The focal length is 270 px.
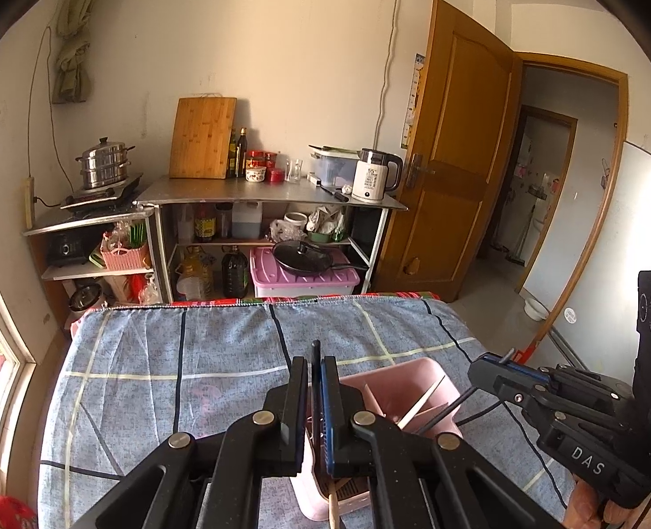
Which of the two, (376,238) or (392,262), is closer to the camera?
(376,238)

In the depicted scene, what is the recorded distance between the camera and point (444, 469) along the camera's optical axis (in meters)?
0.051

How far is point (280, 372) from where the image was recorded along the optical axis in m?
0.361

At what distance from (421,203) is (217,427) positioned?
140.8 cm

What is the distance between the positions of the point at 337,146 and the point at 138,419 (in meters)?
1.530

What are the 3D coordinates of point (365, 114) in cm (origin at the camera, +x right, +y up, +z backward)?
(23.3, 87.8, -140.5)

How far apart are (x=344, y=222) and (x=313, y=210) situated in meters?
0.195

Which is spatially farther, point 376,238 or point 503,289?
point 503,289

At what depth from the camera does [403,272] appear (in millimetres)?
1619

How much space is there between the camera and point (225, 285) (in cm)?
153.4

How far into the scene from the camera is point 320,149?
125.7cm

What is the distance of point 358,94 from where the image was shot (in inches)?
52.44

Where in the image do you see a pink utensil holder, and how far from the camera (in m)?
(409, 378), 0.245 m

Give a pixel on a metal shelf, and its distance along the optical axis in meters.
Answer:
(272, 197), 1.081 meters

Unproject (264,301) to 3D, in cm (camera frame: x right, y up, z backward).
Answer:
(-11.4, -6.8, -49.3)

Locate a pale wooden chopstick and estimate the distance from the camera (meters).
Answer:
(422, 403), 0.191 meters

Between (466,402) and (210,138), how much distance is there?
56.27 inches

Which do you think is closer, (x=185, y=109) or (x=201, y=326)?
(x=201, y=326)

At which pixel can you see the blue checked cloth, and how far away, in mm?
[166, 361], 333 mm

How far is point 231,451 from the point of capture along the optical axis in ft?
0.190

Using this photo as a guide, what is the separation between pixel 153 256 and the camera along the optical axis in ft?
3.219
